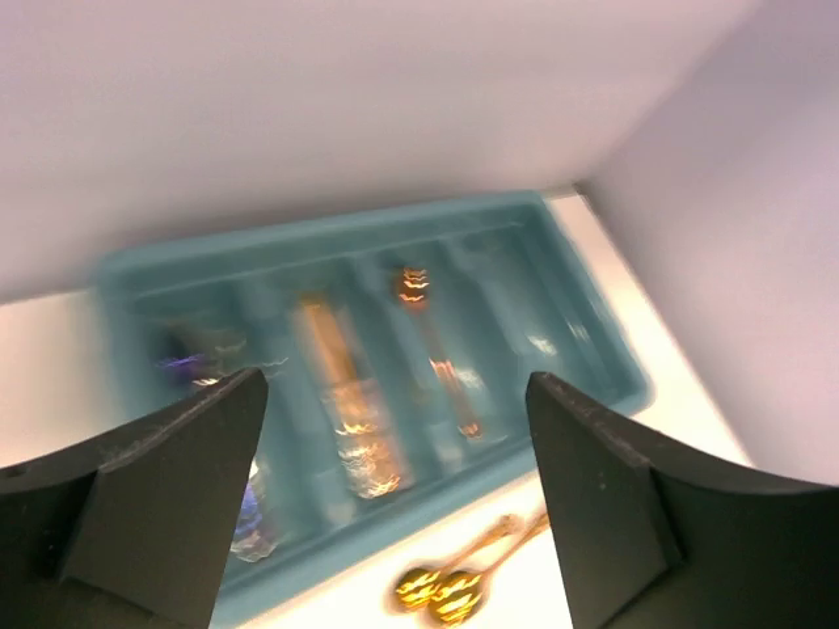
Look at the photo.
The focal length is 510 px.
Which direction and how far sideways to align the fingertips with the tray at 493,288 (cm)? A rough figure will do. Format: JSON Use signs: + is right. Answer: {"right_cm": 9}
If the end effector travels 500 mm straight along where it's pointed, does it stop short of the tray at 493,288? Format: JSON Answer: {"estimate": false}
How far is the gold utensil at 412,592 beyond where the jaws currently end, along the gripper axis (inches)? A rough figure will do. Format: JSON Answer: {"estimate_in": 1}
